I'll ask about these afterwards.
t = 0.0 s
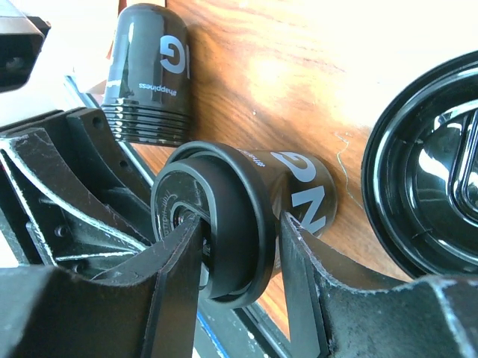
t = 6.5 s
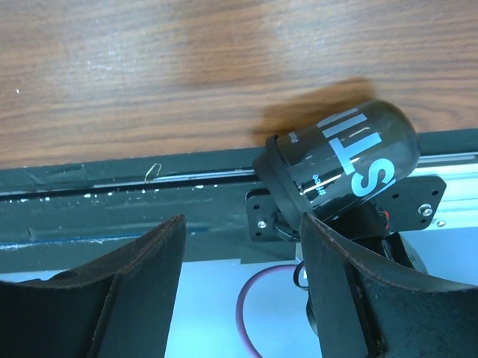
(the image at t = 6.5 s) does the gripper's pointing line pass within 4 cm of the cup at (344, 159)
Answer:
No.
